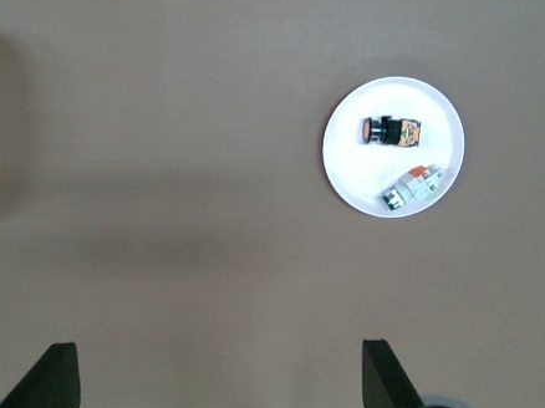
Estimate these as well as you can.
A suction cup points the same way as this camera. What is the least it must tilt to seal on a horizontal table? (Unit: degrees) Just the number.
13
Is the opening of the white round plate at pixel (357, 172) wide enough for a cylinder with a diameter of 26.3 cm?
nope
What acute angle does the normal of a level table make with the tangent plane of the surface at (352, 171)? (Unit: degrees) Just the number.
87
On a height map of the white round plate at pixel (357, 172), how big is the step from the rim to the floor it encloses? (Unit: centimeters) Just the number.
1.2
